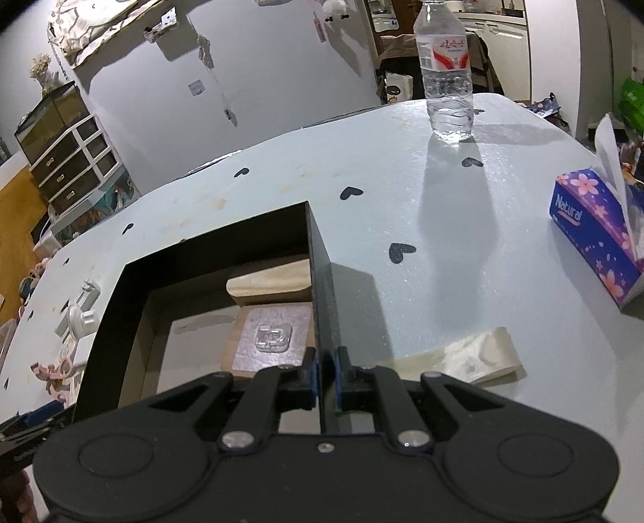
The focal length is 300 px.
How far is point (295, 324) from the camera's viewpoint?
21.1cm

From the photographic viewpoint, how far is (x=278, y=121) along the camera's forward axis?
1033 millimetres

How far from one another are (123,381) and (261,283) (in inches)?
6.07

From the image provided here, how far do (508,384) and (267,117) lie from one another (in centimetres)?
115.3

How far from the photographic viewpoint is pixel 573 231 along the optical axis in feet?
0.64

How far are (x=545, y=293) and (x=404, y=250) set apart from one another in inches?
5.03

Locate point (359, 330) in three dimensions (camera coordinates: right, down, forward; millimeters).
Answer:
(23, 37, 217)

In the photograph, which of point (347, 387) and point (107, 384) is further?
point (107, 384)

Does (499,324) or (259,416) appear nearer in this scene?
(259,416)

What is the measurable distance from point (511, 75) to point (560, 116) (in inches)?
19.94

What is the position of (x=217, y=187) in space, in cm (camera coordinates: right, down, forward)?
(-18.1, -15.0, 44.9)

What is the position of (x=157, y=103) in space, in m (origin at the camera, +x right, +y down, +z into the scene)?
(-0.672, -0.690, 0.886)

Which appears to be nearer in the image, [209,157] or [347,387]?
[347,387]

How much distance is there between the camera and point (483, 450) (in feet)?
0.15

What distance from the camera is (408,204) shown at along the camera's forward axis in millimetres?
293

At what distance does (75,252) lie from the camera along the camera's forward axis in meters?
0.52

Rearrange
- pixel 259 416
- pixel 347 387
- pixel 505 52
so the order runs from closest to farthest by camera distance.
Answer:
pixel 259 416 < pixel 347 387 < pixel 505 52

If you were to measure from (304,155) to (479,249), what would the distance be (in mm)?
307

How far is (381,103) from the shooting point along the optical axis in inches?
40.23

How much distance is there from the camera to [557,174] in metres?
0.27

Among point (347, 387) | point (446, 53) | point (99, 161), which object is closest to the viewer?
point (347, 387)

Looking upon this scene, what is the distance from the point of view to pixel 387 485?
4.2cm

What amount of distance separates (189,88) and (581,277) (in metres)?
1.24
